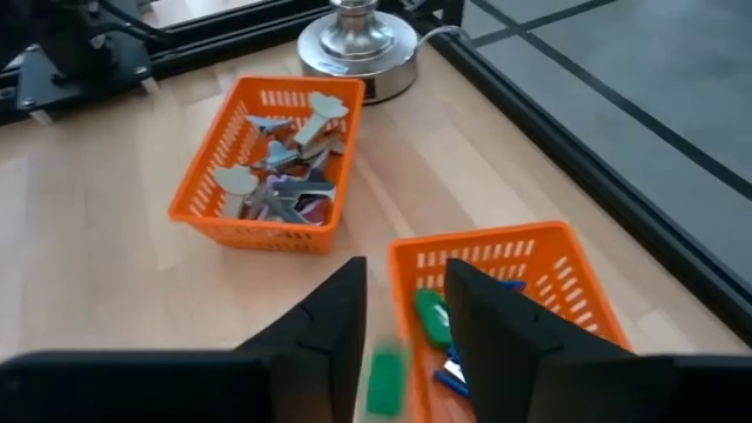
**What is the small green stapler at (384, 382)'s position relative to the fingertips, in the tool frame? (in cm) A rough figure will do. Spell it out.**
Left zero centimetres; down twelve centimetres; forward eight centimetres.

